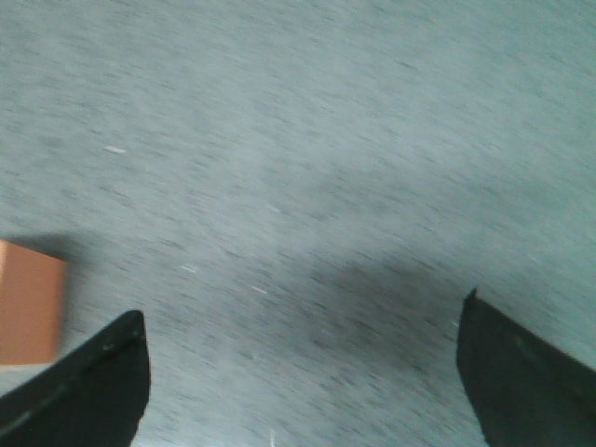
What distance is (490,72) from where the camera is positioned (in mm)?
316

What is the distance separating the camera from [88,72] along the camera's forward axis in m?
0.314

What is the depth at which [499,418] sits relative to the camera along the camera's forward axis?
9.6 cm

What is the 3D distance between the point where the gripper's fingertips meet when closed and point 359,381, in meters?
0.157

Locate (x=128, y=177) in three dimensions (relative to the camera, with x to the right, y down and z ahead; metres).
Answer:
(-0.105, -0.022, 0.292)

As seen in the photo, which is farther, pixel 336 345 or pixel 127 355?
pixel 336 345

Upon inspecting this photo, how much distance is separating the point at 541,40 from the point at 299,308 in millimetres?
252

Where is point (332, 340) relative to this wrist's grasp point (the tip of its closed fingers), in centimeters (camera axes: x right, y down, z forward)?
(1.9, 4.1, 14.7)

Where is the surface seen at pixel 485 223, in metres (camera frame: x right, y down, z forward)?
(0.118, 0.007, 0.284)

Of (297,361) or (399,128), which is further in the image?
(399,128)

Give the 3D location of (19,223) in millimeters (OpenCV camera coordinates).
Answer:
(-169, 6, 283)

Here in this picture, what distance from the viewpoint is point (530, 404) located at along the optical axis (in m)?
0.084

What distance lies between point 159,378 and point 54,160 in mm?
153

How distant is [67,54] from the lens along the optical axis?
1.044 ft

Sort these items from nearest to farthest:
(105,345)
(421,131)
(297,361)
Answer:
(105,345)
(297,361)
(421,131)

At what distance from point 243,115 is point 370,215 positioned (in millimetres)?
106

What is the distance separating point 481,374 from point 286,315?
173 millimetres

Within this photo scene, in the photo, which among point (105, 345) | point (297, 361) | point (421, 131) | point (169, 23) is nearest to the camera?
point (105, 345)

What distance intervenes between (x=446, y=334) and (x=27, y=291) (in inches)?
8.94

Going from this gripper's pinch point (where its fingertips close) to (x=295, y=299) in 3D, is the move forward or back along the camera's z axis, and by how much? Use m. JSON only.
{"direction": "forward", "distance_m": 0.153}

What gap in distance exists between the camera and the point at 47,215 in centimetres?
28.4

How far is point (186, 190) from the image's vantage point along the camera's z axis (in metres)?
0.289

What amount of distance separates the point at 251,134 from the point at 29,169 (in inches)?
5.60

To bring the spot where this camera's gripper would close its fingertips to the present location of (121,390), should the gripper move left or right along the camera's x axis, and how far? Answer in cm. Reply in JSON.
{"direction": "left", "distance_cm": 4.0}

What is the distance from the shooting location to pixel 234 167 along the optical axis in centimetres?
29.4

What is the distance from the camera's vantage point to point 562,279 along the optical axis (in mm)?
275

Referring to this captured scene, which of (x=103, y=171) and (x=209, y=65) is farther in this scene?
(x=209, y=65)
